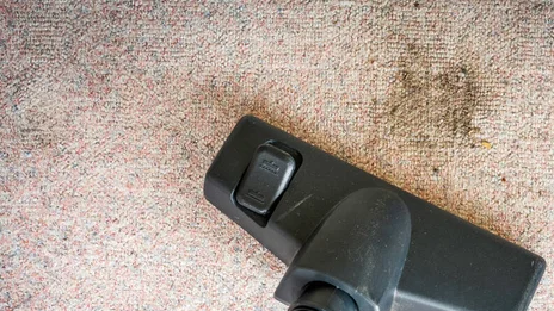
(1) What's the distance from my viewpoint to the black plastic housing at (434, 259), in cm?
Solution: 69.3 centimeters.
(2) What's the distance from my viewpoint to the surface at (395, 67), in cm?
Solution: 78.3 centimeters.
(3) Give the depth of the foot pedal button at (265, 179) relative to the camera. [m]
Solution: 0.704 meters.
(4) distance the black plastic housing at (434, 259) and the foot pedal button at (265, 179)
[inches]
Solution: 5.7 inches.
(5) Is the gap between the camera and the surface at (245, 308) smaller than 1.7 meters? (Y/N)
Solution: Y.
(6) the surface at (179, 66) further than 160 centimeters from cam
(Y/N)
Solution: N.
